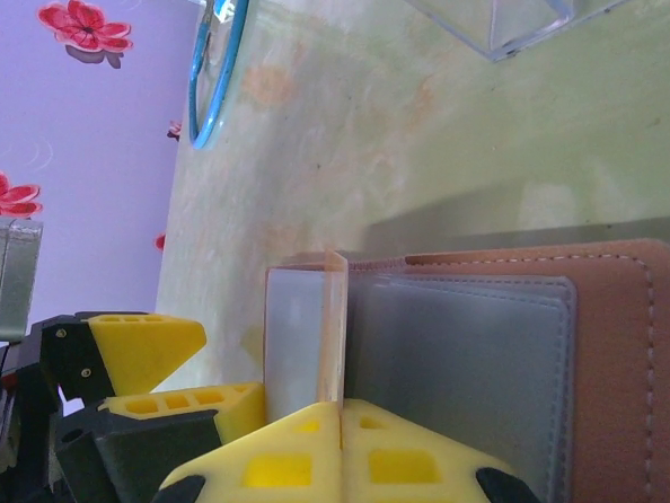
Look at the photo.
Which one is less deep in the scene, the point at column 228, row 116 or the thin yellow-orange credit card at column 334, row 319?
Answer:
From the camera's viewpoint, the closer of the point at column 228, row 116 and the thin yellow-orange credit card at column 334, row 319 is the thin yellow-orange credit card at column 334, row 319.
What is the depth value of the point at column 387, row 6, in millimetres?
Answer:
In camera coordinates, the point at column 387, row 6 has a depth of 151 mm.
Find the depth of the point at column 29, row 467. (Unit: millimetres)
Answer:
The point at column 29, row 467 has a depth from the camera of 155 mm.
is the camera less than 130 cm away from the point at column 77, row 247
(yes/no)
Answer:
Yes.
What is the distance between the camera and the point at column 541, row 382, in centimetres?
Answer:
The point at column 541, row 382 has a depth from the camera of 7.5 cm.
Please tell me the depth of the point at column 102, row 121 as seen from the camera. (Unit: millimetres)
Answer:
The depth of the point at column 102, row 121 is 630 mm.
